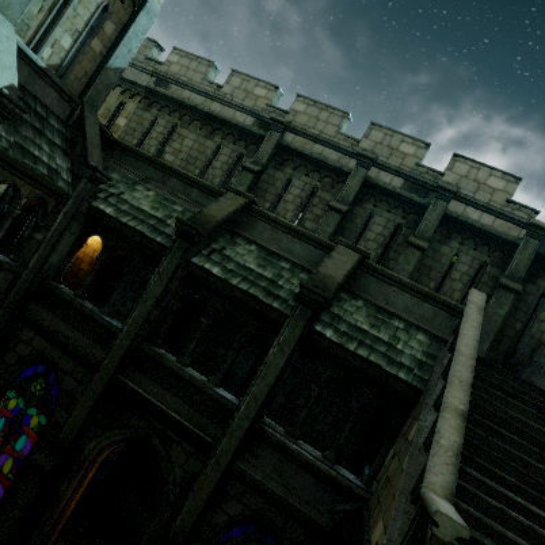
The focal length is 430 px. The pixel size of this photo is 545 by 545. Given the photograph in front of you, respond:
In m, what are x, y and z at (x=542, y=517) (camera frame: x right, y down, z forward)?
(4.18, 3.80, 6.84)

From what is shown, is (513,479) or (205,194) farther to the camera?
(205,194)

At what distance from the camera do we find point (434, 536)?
14.4 feet

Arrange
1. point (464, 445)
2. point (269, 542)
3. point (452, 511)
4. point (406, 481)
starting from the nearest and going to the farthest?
1. point (452, 511)
2. point (406, 481)
3. point (464, 445)
4. point (269, 542)

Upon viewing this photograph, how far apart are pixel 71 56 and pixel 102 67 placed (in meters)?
0.85

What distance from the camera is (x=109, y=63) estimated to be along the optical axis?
39.5ft

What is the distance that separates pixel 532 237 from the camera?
13.6 m

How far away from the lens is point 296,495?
9048 mm

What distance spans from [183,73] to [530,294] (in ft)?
49.2

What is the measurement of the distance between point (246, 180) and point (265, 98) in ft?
11.7

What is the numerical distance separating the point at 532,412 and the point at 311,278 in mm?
5317

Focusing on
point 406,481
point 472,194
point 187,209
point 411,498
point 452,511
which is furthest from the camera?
point 472,194

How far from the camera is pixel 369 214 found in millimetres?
15074

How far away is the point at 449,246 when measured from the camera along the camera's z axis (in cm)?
1429

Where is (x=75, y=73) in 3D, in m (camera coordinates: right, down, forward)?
(-5.33, -5.34, 11.55)

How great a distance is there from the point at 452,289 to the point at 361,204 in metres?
4.09

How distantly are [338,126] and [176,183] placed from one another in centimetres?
643

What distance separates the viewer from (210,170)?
1662 cm

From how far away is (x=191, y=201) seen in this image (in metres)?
12.7

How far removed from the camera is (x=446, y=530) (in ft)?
14.5

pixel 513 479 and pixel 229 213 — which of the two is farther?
pixel 229 213

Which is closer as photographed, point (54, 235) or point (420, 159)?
point (54, 235)

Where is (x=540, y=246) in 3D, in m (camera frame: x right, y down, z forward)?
(8.12, -0.80, 13.57)
